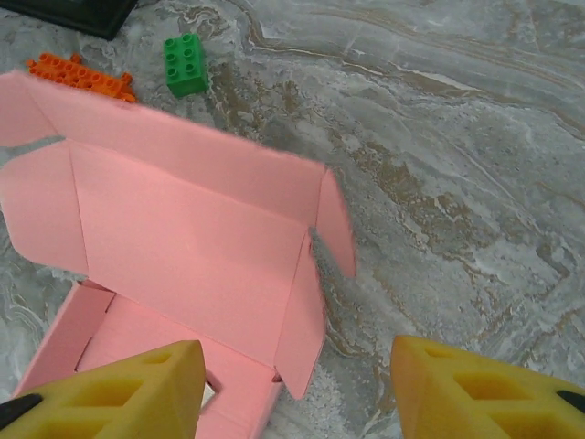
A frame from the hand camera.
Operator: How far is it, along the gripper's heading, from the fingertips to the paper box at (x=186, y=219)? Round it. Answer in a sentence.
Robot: Ignoring sideways offset, the paper box is ahead of the fingertips along the tool axis by 10 centimeters.
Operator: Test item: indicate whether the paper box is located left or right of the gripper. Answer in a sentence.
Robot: From the hand's current position, the paper box is to the left.
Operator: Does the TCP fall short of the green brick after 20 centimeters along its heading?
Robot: yep
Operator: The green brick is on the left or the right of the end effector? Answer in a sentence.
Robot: In the photo, the green brick is found to the left of the gripper.
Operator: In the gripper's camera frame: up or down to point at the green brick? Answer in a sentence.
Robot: Seen from the hand camera, aiming at the green brick calls for a shift up.
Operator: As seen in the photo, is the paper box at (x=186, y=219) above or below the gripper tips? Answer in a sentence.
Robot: The paper box at (x=186, y=219) appears above the gripper tips in the photo.
